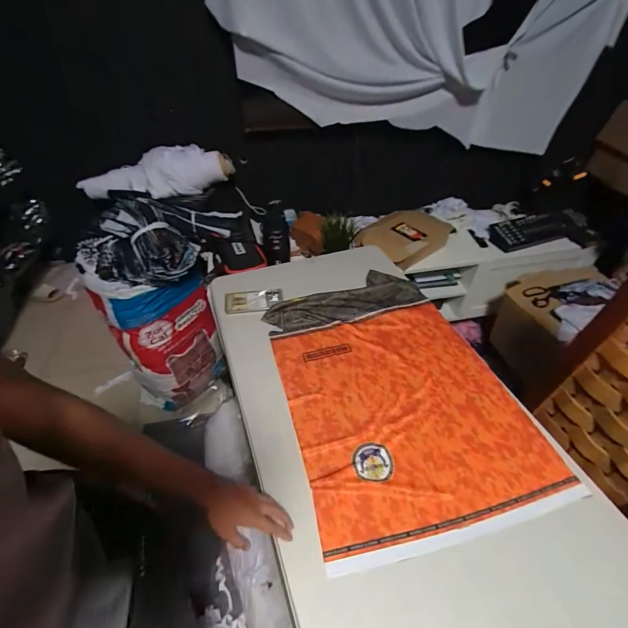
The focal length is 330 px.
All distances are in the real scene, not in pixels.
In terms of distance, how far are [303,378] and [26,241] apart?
2.028 meters

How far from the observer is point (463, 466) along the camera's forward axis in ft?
2.163

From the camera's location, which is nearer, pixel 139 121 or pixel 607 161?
pixel 139 121

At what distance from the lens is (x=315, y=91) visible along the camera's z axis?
3.486 ft

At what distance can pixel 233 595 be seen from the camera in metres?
1.079

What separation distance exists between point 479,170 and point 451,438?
1147 mm

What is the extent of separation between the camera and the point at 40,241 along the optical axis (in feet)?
6.391

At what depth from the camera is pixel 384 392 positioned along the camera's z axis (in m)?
0.784

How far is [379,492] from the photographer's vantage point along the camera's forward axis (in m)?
0.626

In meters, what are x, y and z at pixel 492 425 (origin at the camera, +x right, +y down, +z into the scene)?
(0.384, 0.240, 0.715)

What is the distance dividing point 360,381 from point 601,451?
60.5 centimetres

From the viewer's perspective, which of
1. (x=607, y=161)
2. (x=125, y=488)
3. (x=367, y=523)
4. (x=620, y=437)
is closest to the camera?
(x=125, y=488)

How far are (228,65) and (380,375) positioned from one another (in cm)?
93.0

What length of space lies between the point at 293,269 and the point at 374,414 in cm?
58.5

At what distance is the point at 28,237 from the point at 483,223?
246.4cm

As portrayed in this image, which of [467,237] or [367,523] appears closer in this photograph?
[367,523]

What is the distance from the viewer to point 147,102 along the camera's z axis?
0.950m

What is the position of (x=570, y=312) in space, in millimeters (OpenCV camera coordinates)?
(878, -4, 1139)

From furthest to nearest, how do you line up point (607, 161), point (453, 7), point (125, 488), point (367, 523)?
point (607, 161), point (453, 7), point (367, 523), point (125, 488)

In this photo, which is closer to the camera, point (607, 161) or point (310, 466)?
point (310, 466)

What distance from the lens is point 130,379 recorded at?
174.0 cm

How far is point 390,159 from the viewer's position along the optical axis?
1.336 metres

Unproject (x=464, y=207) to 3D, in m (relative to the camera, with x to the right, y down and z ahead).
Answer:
(0.671, -0.474, 1.484)
